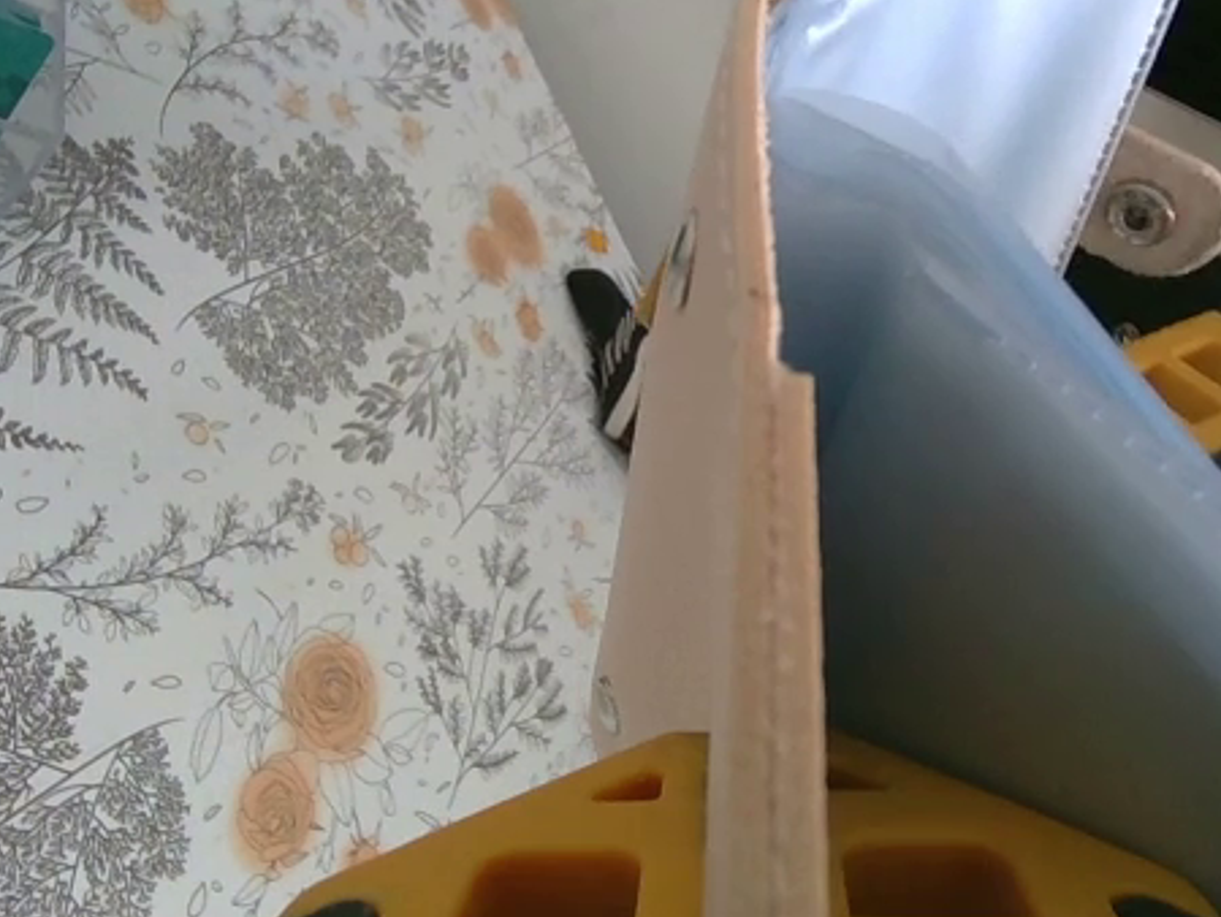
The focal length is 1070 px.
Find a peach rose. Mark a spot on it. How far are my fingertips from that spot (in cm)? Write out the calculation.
Where the fingertips would meet: at (743, 780), depth ≈ 9.3 cm
Peach rose: at (332, 682), depth ≈ 34.2 cm
Ahead = object depth − fingertip depth = 34.2 − 9.3 = 24.9 cm
Right of the fingertips ≈ -12.7 cm
Down from the fingertips ≈ 6.1 cm
Total distance = √(ahead² + right² + down²) = √(24.9² + (-12.7)² + 6.1²) = 28.6 cm
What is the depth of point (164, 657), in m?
0.292
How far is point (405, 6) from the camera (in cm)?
53.4
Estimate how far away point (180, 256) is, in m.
0.347
